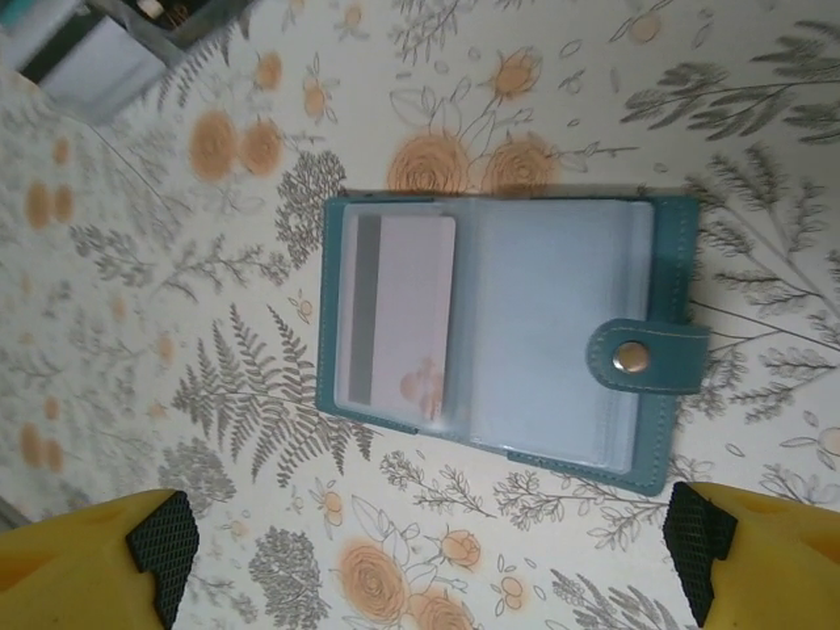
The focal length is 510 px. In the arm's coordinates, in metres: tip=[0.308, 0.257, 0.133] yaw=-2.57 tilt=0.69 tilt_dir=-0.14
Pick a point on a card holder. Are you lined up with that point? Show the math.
Card holder: at (517, 328)
Spot straight below the gripper: (585, 409)
Gap right in the picture ~ -0.024 m
Gap up in the picture ~ 0.029 m
Picture right, in the arm's axes = (cos(yaw), sin(yaw)) = (cos(-2.57), sin(-2.57)) = (-0.841, -0.541)
Picture up, in the arm's axes = (-sin(yaw), cos(yaw)) = (0.541, -0.841)
Move = gap right * picture right + gap up * picture up = -0.024 * (-0.841, -0.541) + 0.029 * (0.541, -0.841) = (0.036, -0.011) m
Goal = tip + move = (0.308, 0.257) + (0.036, -0.011) = (0.344, 0.246) m
Distance to move = sqrt(0.036**2 + (-0.011)**2) = 0.038 m
Lined up (within 0.02 m)? 0.038 >= 0.02, so no
